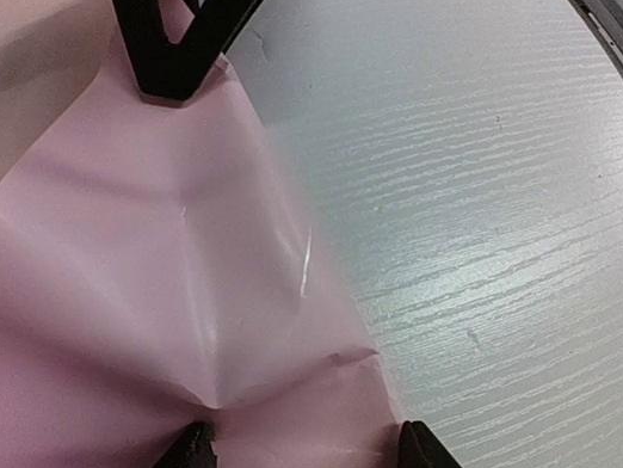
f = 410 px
Farther one, the point at (x=547, y=189) or the point at (x=559, y=460)?
The point at (x=547, y=189)

What's the z-distance of the point at (x=48, y=365) from the camera in metres?
0.104 meters

What is the true 3D distance from the point at (x=308, y=291) to the point at (x=547, y=189) in metres?
0.083 meters

how far between the point at (x=559, y=460) and the point at (x=48, y=365)
In metres, please.
0.156 meters

How far do you reckon the point at (x=221, y=166) is from the point at (x=608, y=419) in metres?
0.145 meters

From where this photo was taken, how far away is the point at (x=608, y=419) in metres?
0.093 meters

